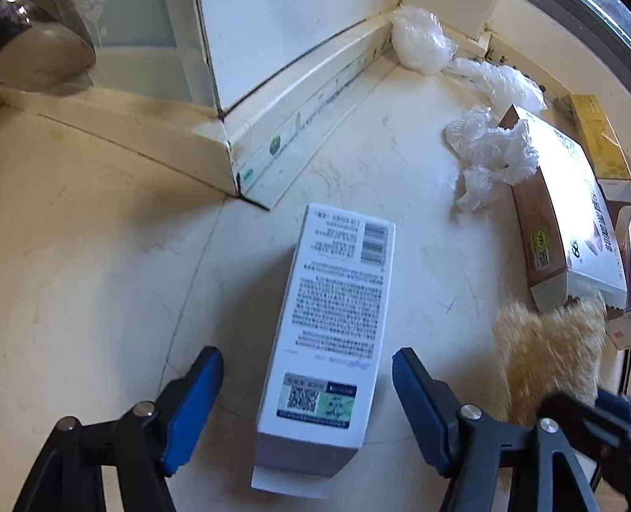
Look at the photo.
Is pixel (202, 337) more remote from the camera than pixel (265, 395)? Yes or no?
Yes.

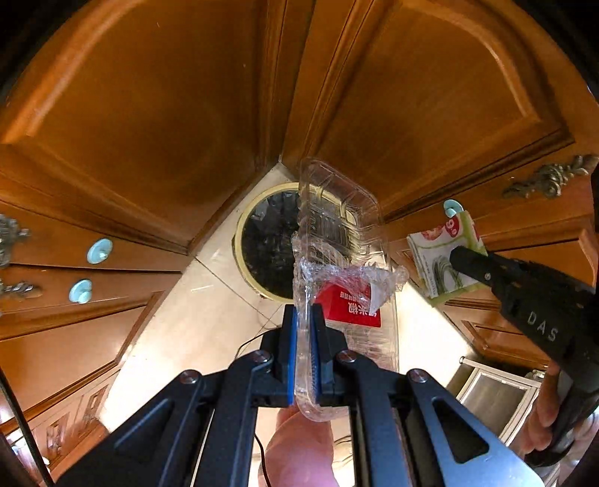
Is pixel (139, 174) more remote from the camera than pixel (196, 302)? Yes or no?
No.

